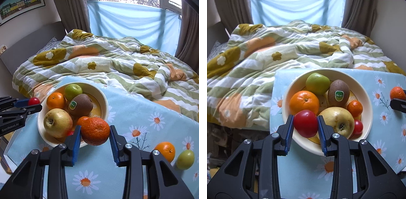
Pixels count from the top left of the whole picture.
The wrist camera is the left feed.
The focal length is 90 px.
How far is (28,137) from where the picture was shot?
0.721 feet

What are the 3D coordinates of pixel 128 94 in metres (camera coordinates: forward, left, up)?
(0.288, -0.092, 0.016)

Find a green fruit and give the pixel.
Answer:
(185, 159)

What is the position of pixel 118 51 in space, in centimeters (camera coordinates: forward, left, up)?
(75.0, -17.3, 43.0)

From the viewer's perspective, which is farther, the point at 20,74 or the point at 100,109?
the point at 20,74

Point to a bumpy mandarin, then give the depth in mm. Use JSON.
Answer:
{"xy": [95, 131], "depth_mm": 101}

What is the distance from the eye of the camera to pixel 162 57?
2.354 feet

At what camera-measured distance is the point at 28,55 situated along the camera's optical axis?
820 mm

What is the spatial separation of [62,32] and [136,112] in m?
1.603

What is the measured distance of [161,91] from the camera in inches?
18.46

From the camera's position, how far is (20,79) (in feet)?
2.170

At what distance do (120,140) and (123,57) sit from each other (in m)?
0.738

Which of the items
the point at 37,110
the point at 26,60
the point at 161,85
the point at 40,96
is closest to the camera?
the point at 37,110

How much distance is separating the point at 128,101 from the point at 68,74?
0.561m

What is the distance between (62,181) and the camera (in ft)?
0.128

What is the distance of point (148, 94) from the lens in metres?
0.442

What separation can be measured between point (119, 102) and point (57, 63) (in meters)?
0.731

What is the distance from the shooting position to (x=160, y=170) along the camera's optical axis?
44mm

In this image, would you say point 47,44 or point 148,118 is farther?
point 47,44
